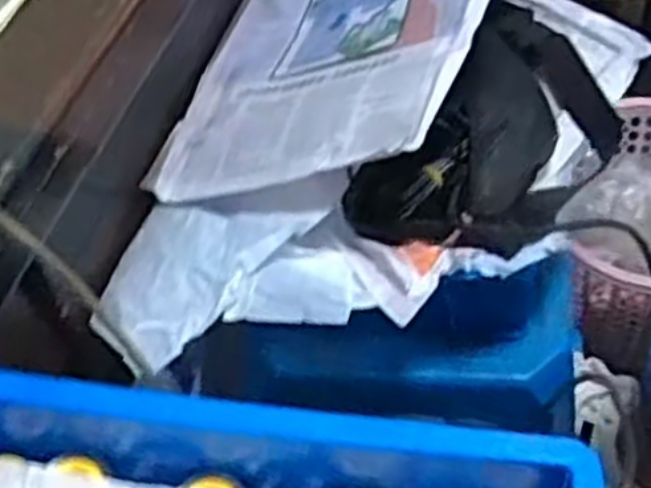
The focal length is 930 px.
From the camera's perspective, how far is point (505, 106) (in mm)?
700

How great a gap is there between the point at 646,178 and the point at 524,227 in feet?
1.747

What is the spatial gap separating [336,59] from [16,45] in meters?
0.258

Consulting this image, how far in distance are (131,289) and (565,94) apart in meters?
0.372

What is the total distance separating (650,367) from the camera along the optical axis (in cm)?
69.0

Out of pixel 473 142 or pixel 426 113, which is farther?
pixel 473 142

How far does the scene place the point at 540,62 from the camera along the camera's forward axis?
75.9 centimetres

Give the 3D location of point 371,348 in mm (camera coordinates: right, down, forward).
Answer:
(39, 83, 759)

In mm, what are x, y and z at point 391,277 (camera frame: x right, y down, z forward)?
(47, 23, 656)

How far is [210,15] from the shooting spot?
81.4 cm

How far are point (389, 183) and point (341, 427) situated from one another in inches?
10.20

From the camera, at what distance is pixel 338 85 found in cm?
69.0

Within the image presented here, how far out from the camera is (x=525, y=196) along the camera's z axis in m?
0.670

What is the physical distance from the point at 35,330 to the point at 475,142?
0.334 meters

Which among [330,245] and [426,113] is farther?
[330,245]

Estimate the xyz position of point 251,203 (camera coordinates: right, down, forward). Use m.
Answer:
(-0.054, -0.031, 0.699)

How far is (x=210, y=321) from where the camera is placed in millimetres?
666

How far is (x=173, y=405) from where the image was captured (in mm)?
467

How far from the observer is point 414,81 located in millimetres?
627

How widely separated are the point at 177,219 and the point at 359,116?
0.553ft
